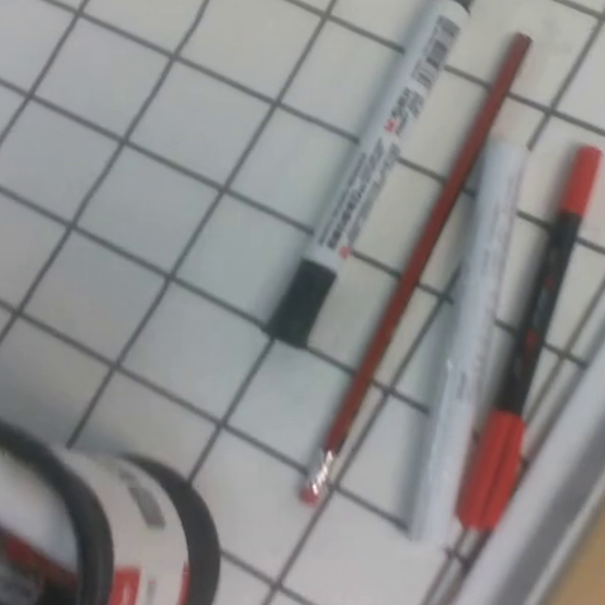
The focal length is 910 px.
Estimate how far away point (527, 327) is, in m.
0.31
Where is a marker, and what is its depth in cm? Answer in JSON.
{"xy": [376, 154], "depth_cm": 34.1}
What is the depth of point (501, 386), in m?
0.31
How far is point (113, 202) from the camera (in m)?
0.36
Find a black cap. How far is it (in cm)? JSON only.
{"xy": [292, 319], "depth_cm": 32.6}
